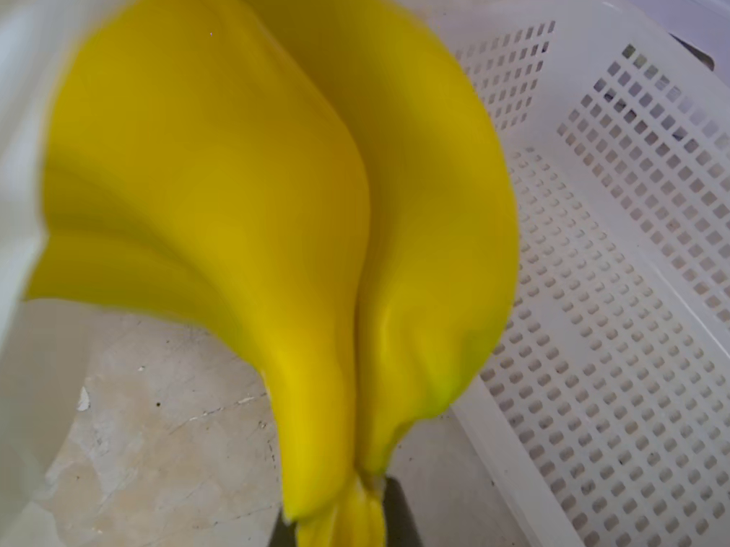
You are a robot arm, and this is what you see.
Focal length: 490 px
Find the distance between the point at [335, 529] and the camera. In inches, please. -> The camera is 3.0 in from the point at [335, 529].
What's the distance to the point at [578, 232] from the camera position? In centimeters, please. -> 38.9 cm.
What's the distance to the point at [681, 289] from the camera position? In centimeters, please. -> 36.4 cm, roughly.
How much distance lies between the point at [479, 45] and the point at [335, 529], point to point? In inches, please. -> Estimated: 12.4 in.
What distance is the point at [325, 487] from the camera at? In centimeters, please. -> It's about 7.8 cm away.
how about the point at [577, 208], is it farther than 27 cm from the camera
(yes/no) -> yes
